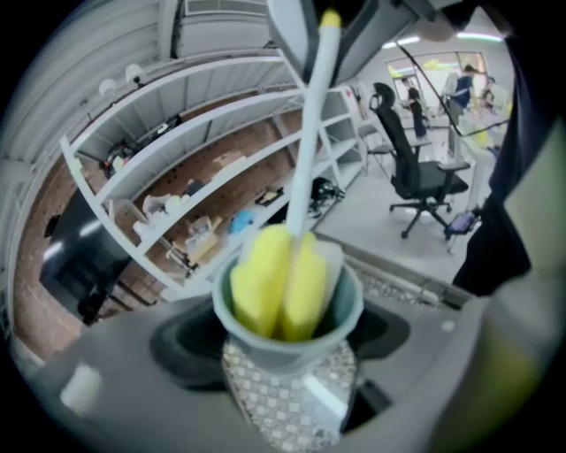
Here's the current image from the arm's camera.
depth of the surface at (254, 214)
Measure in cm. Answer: 110.3
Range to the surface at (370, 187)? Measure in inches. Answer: 64.5
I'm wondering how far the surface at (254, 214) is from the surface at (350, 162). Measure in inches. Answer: 82.6
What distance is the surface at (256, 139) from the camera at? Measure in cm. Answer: 145.1
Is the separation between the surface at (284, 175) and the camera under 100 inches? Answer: yep
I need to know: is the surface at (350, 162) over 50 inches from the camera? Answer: yep
